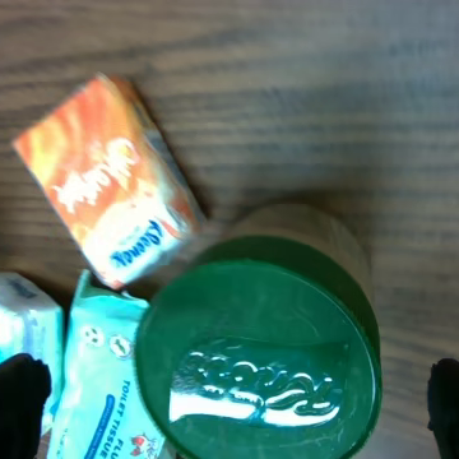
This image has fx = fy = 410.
Q1. How far away is the orange packet at (93, 152) from the hand's fingertips?
A: 23.9 cm B: 11.1 cm C: 5.2 cm D: 51.1 cm
A1. B

